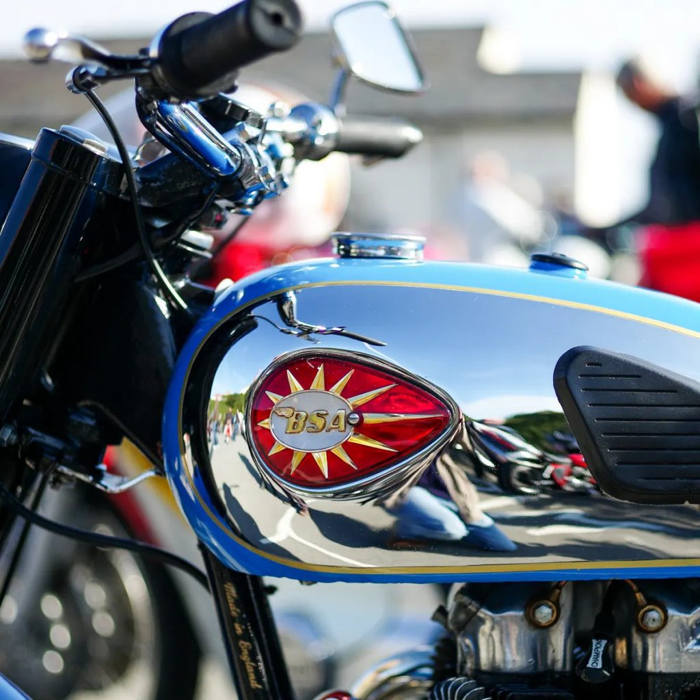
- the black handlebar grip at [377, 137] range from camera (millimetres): 1424
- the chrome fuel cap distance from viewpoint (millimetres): 1185
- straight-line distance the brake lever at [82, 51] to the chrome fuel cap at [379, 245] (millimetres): 272
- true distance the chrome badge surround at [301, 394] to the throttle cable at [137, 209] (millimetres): 191
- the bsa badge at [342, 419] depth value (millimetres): 1087
